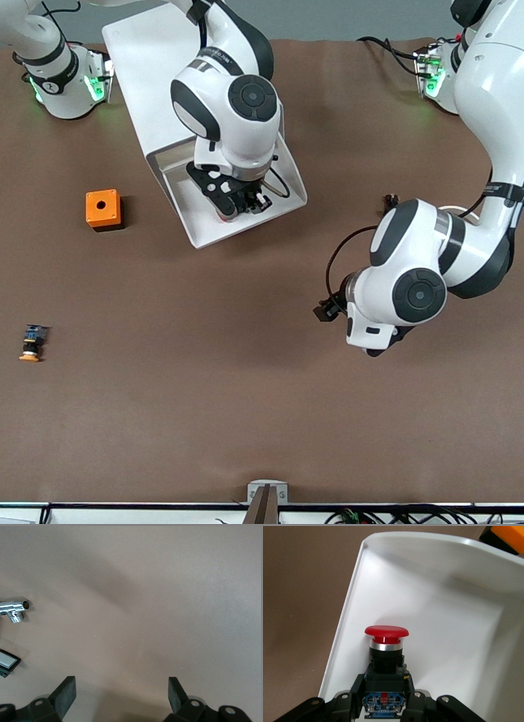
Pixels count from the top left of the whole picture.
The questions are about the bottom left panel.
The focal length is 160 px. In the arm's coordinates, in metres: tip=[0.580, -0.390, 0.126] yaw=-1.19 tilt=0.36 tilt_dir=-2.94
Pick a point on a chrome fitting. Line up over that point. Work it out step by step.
Chrome fitting: pixel (15, 607)
Where the gripper would land: (130, 628)
Error right in the image: about -0.190 m
Error up in the image: about 0.046 m
Image right, in the arm's axes = (cos(yaw), sin(yaw)) = (cos(-1.19), sin(-1.19)) = (0.372, -0.928)
Image up, in the arm's axes = (-sin(yaw), cos(yaw)) = (0.928, 0.372)
Move = error right * image right + error up * image up = -0.190 * (0.372, -0.928) + 0.046 * (0.928, 0.372) = (-0.028, 0.193) m
Goal = tip + move = (0.580, -0.390) + (-0.028, 0.193) = (0.552, -0.197) m
Distance to move = sqrt((-0.028)^2 + 0.193^2) = 0.195 m
Lined up before the move (within 0.02 m)? 0.195 >= 0.02, so no
